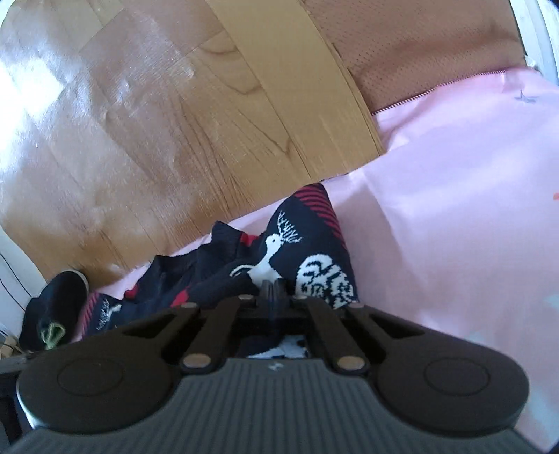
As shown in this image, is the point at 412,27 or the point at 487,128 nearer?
the point at 487,128

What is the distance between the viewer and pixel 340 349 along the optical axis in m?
0.061

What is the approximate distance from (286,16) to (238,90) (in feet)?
0.333

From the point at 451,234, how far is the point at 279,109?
211 mm

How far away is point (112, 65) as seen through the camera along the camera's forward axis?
0.768 feet

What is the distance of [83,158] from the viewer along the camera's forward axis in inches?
11.56

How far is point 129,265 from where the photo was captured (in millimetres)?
371

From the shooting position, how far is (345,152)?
269mm

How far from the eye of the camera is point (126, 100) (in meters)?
0.259

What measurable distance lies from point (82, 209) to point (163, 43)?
282 mm

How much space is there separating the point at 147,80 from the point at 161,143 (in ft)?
0.271

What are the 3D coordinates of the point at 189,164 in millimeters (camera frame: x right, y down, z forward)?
(-108, -76, 296)

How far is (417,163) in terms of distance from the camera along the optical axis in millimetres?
189

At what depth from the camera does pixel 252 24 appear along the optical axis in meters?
0.218

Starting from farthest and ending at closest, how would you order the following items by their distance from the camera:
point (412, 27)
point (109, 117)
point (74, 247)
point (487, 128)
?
point (74, 247), point (109, 117), point (412, 27), point (487, 128)

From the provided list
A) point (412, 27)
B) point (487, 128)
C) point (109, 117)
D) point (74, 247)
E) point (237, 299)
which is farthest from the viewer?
point (74, 247)

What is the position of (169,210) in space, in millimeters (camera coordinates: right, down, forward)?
(-144, -22, 325)

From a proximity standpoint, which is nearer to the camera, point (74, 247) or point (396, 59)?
point (396, 59)

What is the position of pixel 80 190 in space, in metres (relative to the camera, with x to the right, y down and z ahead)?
(-0.309, -0.057, 0.318)

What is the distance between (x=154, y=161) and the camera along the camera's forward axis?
0.972 ft

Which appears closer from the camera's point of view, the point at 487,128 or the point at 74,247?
the point at 487,128

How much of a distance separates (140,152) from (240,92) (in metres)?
0.149

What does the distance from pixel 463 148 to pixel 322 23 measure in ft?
0.625
